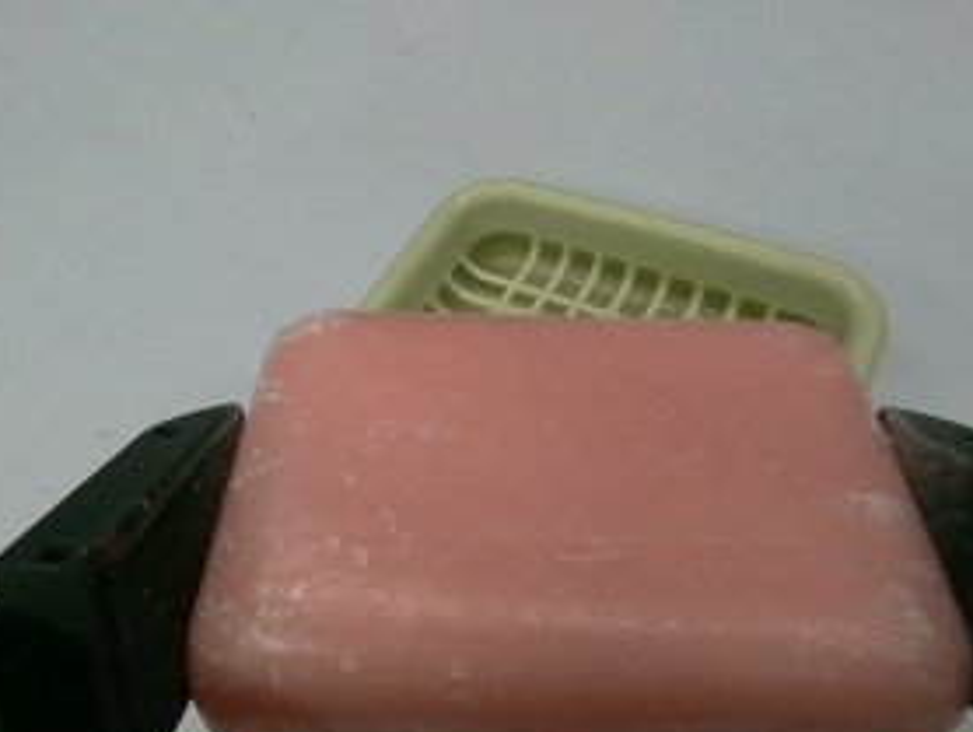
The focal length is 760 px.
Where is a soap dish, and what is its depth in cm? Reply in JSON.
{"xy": [526, 250], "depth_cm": 22.5}
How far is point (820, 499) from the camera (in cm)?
8.0
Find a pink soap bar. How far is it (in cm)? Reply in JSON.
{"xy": [572, 558], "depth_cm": 7.4}
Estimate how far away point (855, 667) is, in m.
0.068
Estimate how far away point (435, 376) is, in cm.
9.1
